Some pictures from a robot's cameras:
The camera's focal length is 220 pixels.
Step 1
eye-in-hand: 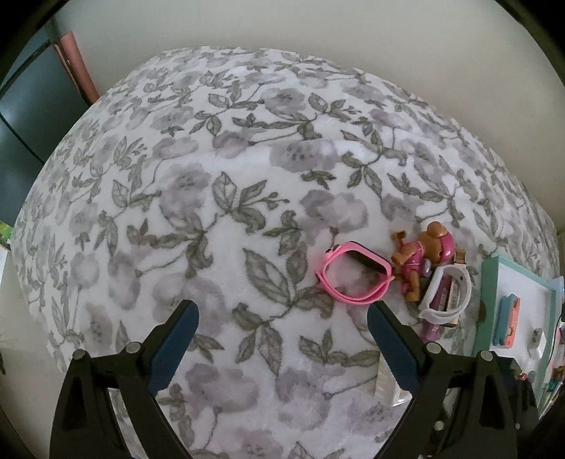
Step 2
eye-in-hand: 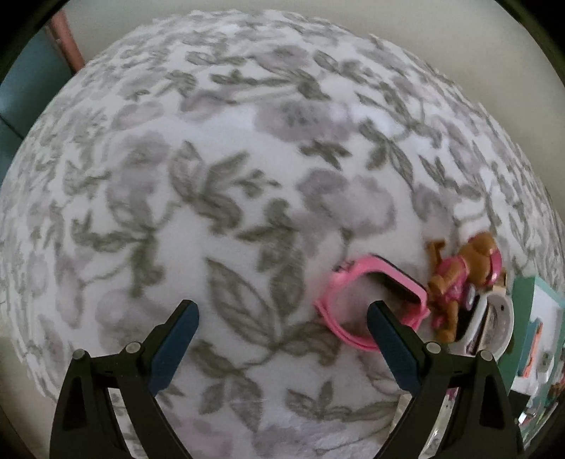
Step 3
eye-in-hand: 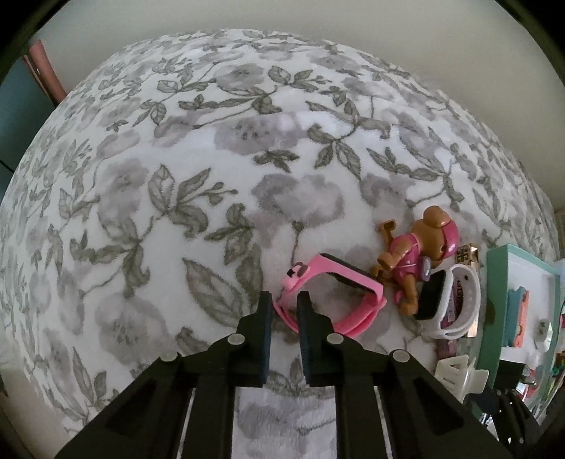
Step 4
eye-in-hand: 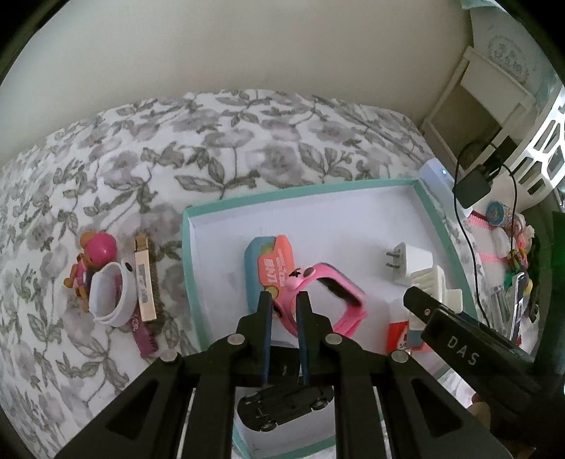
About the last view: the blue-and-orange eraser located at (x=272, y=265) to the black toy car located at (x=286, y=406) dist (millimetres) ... 116
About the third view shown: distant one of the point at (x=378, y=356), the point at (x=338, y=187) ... point at (x=338, y=187)
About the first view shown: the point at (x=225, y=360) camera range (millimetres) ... 162
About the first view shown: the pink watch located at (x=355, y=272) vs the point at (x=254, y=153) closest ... pink watch located at (x=355, y=272)
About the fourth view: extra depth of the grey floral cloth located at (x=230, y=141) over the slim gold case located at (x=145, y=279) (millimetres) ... 102
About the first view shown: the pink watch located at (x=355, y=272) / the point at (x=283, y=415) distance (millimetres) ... 146
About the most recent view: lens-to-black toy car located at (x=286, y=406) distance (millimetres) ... 129
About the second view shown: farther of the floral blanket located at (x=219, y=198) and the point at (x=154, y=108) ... point at (x=154, y=108)
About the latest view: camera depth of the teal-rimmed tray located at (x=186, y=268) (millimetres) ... 163
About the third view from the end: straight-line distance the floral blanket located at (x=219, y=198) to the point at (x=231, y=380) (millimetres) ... 111
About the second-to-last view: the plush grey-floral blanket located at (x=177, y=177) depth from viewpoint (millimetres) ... 159
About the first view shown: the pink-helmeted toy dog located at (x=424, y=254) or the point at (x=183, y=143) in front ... pink-helmeted toy dog located at (x=424, y=254)
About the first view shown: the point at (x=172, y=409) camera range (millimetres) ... 141
